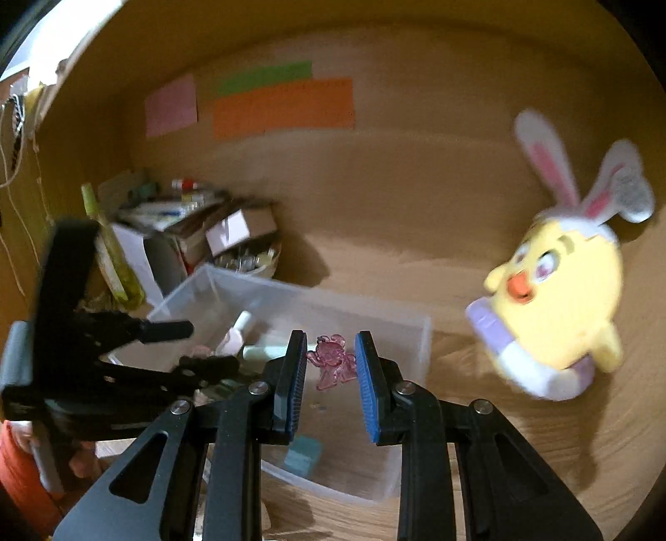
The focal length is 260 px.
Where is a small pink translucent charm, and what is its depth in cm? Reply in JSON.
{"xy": [338, 365], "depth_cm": 12.6}
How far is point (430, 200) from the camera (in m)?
0.275
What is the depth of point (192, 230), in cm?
30.7
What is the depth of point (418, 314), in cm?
21.1
